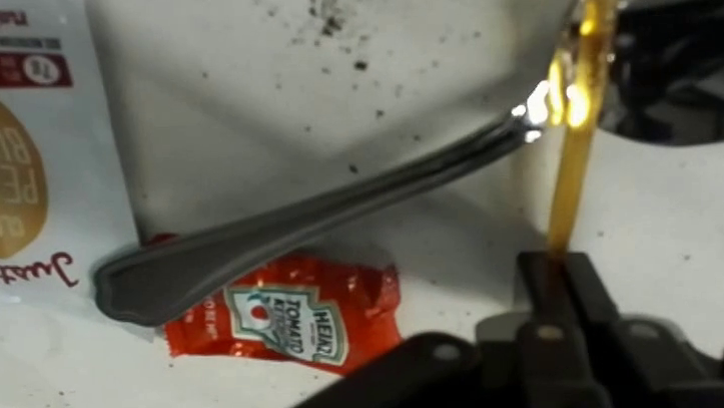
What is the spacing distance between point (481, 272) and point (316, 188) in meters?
0.044

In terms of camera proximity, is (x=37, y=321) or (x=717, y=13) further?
(x=37, y=321)

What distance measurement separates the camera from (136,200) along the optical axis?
0.185 metres

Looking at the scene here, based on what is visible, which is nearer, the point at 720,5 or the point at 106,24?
the point at 720,5

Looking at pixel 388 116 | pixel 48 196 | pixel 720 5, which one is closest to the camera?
pixel 720 5

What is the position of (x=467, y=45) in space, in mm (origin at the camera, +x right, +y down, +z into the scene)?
(21, -31, 145)

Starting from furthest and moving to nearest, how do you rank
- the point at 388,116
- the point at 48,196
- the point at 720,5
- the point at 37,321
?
the point at 37,321 → the point at 48,196 → the point at 388,116 → the point at 720,5

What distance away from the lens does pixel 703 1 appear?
0.355 ft

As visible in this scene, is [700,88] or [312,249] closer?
[700,88]

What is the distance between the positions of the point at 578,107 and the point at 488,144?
2.2 centimetres

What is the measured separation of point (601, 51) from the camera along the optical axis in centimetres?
12.1

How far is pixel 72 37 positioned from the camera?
0.157 m

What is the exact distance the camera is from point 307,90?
0.157 meters

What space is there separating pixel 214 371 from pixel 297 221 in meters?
0.074

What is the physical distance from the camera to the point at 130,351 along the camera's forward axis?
0.220 meters

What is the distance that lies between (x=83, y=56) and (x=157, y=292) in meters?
0.059

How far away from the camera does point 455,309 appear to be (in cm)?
18.6

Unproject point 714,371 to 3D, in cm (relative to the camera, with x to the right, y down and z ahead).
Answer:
(6.0, 2.8, 11.9)

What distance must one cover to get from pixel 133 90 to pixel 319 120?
4.2 centimetres

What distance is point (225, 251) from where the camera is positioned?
0.573ft

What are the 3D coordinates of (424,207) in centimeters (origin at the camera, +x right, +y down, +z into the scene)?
(1.4, 0.1, 16.9)

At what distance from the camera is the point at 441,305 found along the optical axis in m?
0.186

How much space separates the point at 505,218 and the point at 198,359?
0.339 ft
